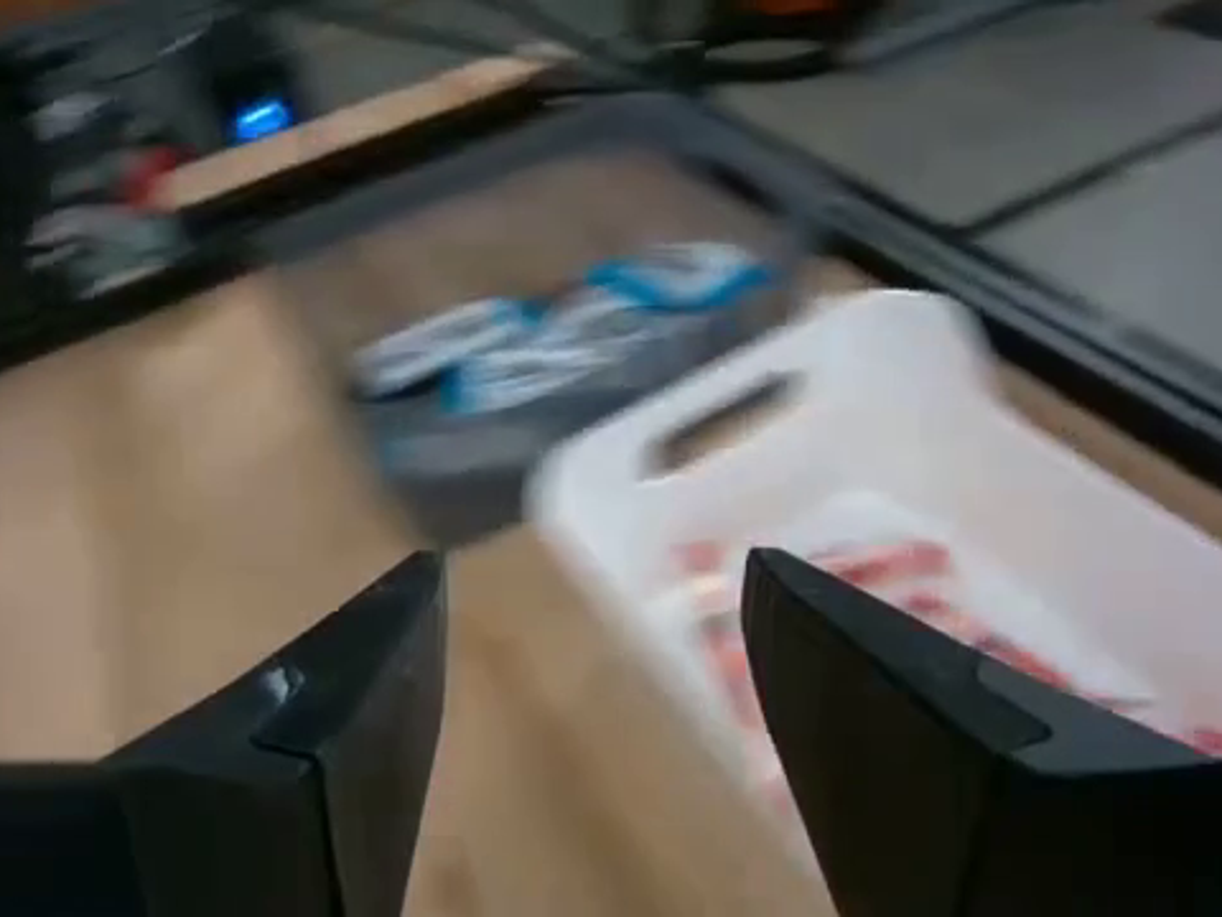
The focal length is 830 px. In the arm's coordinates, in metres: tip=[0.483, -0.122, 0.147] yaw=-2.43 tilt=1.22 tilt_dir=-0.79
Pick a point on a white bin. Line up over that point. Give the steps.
White bin: pixel (894, 431)
Going straight down, the gripper lands: below the image
Error right in the image ~ 0.090 m
Error up in the image ~ 0.138 m
Image right, in the arm's axes = (cos(yaw), sin(yaw)) = (cos(-2.43), sin(-2.43)) = (-0.757, -0.653)
Image up, in the arm's axes = (-sin(yaw), cos(yaw)) = (0.653, -0.757)
Move = error right * image right + error up * image up = 0.090 * (-0.757, -0.653) + 0.138 * (0.653, -0.757) = (0.022, -0.163) m
Target = tip + move = (0.483, -0.122) + (0.022, -0.163) = (0.505, -0.285) m
Length of the move = sqrt(0.022**2 + (-0.163)**2) = 0.164 m
Lined up already (within 0.02 m)? 0.164 >= 0.02, so no
